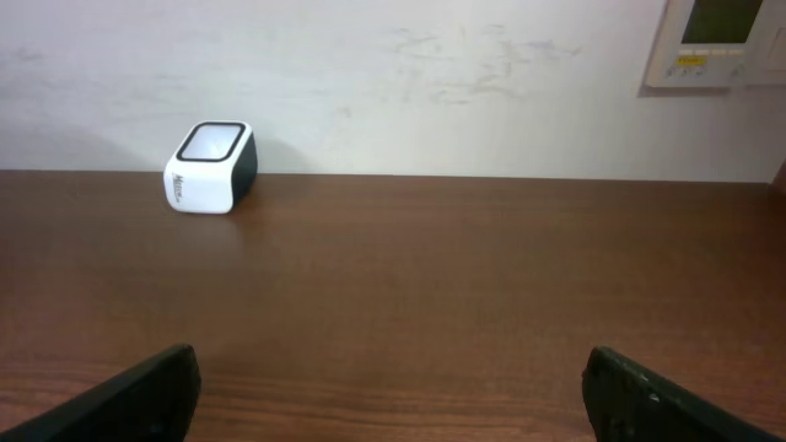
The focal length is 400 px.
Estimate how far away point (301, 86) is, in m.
0.57
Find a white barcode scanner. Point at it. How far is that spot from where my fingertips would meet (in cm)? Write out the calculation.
Where the fingertips would meet: pixel (388, 366), depth ≈ 9.5 cm
White barcode scanner: pixel (211, 166), depth ≈ 49.6 cm
Forward = object depth − fingertip depth = 49.6 − 9.5 = 40.1 cm
Right of the fingertips ≈ -22.2 cm
Down from the fingertips ≈ -10.1 cm
Straight-line distance = √(forward² + right² + down²) = √(40.1² + (-22.2)² + (-10.1)²) = 46.9 cm
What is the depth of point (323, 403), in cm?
27.8
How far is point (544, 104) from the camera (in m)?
0.57
